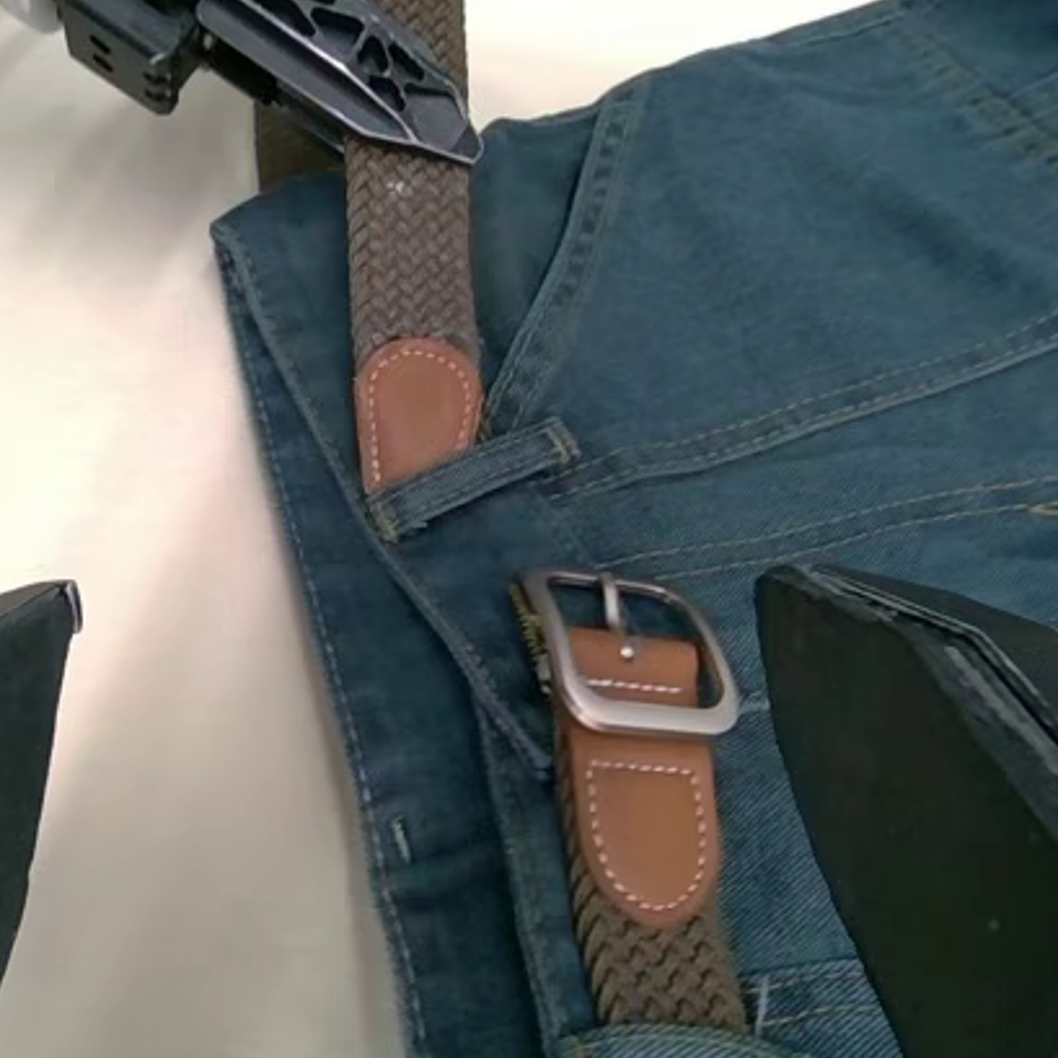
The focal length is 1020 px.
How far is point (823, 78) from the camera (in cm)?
31.8
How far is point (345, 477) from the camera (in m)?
0.242
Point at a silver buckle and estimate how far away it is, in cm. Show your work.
Pixel: (606, 715)
Edge pixels: (547, 649), (722, 656)
Size in pixels = √((722 - 547)² + (656 - 649)²) = 175 px
Real size ≈ 3.6 cm
Distance = focal length · real size / size in pixels = 1020 · 3.6 / 175 = 21.0 cm
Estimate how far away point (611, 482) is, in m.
0.242
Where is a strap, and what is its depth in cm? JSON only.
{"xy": [635, 795], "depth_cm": 18.9}
